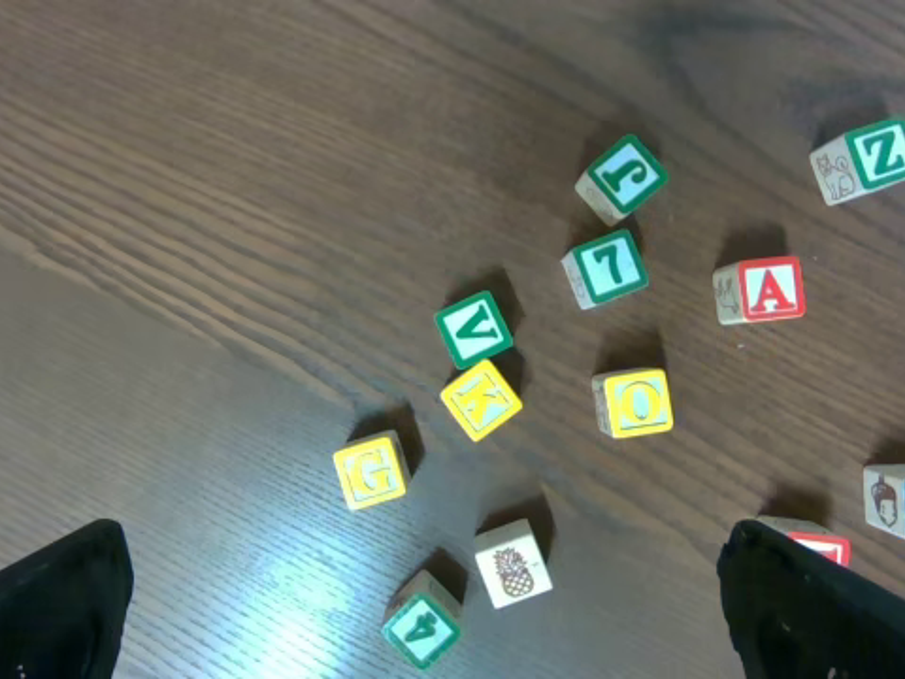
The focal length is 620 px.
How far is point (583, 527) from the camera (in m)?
0.32
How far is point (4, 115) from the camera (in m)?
0.35
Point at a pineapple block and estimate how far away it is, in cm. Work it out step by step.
Location: (510, 557)
Edges: (481, 574), (539, 553)
Span in the image = √((539 - 481)² + (574 - 553)²) = 62 px
Real span ≈ 3.0 cm
Depth = focal length · real span / span in the image = 620 · 3.0 / 62 = 30.0 cm
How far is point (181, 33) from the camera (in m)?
0.35
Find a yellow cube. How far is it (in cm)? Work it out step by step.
Location: (483, 404)
Edges: (462, 375), (500, 425)
Span in the image = √((500 - 462)² + (425 - 375)²) = 63 px
Real span ≈ 3.0 cm
Depth = focal length · real span / span in the image = 620 · 3.0 / 63 = 29.5 cm
